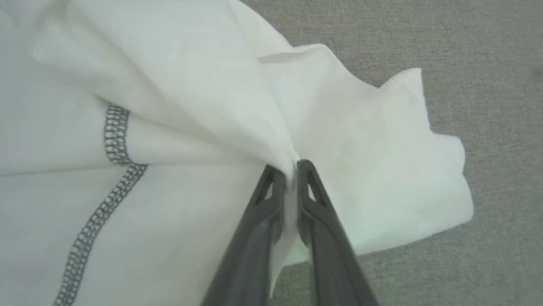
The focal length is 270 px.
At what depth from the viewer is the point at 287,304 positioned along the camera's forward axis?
0.389 feet

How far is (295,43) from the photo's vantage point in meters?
0.15

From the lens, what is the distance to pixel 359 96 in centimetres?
14.4

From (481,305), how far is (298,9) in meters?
0.19

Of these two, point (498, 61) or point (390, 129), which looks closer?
point (390, 129)

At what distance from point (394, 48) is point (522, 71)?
0.10 meters

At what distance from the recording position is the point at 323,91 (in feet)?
0.48

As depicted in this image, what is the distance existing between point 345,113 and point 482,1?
0.15 m

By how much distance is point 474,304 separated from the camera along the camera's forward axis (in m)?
0.13

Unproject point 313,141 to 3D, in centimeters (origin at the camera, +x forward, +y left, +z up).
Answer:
(13.9, -2.2, 0.6)

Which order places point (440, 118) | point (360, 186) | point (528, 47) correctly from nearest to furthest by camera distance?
point (360, 186) → point (440, 118) → point (528, 47)

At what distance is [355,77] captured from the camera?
0.15m

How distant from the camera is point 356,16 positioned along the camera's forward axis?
0.16 m

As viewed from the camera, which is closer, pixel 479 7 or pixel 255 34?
pixel 255 34

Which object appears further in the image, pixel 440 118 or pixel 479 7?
pixel 479 7

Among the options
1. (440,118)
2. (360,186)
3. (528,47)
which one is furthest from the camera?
(528,47)

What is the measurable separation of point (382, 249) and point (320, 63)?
10.5 centimetres

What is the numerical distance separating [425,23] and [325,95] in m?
0.09

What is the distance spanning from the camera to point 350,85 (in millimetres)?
147

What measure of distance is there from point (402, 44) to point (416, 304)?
0.14 meters

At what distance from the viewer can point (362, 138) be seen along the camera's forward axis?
134mm

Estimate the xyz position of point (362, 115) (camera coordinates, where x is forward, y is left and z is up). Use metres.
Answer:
(0.138, -0.048, 0.020)

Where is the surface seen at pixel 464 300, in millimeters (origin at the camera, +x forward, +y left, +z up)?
(128, -96, -73)
